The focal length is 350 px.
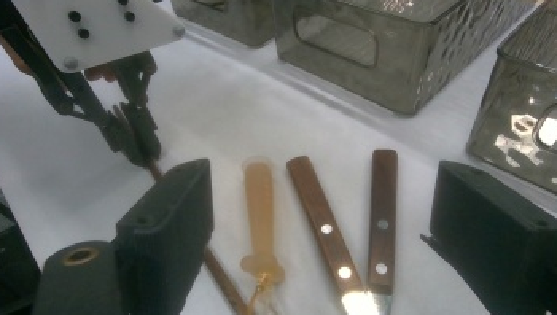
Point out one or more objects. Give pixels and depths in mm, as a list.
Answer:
- knives (327, 220): 199 mm

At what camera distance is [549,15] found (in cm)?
23.2

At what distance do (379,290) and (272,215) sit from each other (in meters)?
0.08

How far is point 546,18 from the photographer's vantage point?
23.1 centimetres

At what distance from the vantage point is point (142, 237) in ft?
0.21

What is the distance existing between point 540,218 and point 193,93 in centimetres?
29.4

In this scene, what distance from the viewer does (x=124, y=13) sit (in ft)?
0.60

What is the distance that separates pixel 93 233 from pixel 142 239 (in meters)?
0.19

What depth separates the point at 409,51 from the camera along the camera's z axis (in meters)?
0.23

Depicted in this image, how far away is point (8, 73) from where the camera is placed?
0.38 metres

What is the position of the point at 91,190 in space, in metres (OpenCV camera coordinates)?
(-0.133, 0.023, 0.250)

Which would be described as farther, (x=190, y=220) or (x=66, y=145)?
(x=66, y=145)

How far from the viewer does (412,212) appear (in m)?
0.21

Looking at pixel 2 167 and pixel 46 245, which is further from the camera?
pixel 2 167

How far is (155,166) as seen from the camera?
25.9 centimetres

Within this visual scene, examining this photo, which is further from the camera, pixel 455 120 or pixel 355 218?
pixel 455 120

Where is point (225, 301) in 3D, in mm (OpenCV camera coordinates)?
(-28, 76, 184)

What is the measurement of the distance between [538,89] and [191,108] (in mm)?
247
